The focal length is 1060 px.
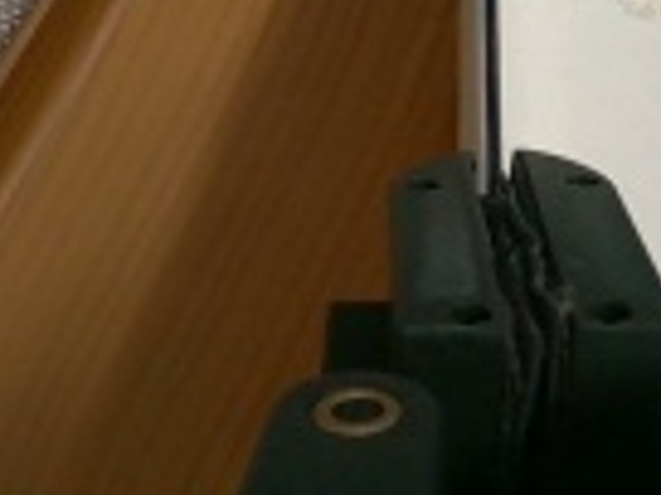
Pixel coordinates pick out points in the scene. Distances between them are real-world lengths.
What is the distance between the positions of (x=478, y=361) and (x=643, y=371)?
0.012m

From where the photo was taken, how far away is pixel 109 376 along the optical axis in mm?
173

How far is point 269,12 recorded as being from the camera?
0.193 meters

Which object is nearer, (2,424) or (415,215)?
(415,215)

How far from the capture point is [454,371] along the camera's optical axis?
3.15 inches

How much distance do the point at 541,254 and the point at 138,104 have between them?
0.110 metres

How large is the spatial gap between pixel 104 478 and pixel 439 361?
103mm

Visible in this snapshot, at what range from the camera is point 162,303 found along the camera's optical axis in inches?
6.97

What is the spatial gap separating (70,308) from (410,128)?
68 mm

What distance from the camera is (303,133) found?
7.42 inches

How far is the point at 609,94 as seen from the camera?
0.172 metres

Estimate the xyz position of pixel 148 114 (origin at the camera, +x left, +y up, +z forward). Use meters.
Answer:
(0.031, 0.023, 0.184)

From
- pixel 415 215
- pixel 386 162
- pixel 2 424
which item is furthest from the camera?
pixel 386 162

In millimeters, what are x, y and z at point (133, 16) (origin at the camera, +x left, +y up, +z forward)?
(35, 41, 188)

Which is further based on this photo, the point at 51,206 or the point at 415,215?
the point at 51,206

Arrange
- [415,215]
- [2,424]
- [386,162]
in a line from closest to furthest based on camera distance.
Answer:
[415,215]
[2,424]
[386,162]

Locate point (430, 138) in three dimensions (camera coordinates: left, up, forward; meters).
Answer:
(-0.019, 0.020, 0.193)

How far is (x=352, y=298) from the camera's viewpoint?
7.22 inches

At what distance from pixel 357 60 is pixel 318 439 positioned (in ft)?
0.438

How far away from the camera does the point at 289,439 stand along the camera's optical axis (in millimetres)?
69

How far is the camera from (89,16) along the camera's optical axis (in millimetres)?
184

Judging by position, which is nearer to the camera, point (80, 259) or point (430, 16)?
point (80, 259)

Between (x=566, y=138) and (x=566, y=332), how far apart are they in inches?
3.73
